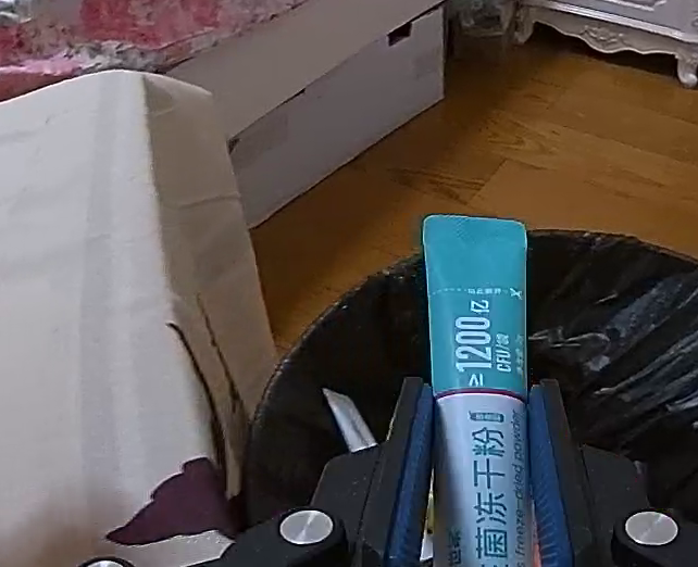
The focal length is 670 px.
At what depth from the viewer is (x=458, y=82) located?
5.406 feet

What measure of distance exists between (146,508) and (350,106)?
124.0 cm

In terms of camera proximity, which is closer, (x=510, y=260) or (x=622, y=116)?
(x=510, y=260)

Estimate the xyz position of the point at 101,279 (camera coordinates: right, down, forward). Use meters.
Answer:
(-0.097, 0.000, 0.249)

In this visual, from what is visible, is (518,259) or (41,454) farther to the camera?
(41,454)

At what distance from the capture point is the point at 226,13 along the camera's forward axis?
3.081 ft

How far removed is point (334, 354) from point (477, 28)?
142.0 centimetres

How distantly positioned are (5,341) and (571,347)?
10.99 inches

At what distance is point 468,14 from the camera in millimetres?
1523

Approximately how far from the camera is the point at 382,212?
4.254 ft

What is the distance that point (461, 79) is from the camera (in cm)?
164.6

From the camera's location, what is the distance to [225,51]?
3.183 ft

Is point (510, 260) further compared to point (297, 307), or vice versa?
point (297, 307)

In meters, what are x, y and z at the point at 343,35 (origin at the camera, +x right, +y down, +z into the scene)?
(-0.022, -0.463, 1.203)

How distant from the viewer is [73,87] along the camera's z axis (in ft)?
1.259

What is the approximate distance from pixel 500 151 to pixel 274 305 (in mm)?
614

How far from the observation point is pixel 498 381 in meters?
0.123

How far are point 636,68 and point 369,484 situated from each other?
1847 millimetres

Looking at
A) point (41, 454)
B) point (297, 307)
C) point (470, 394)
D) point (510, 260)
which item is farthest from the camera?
point (297, 307)

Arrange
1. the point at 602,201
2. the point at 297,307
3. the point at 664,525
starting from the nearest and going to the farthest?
the point at 664,525, the point at 297,307, the point at 602,201

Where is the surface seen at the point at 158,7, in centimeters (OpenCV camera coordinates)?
(-27.3, -36.5, 83.5)

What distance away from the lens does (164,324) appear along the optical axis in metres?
0.229

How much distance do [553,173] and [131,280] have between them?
4.025 ft
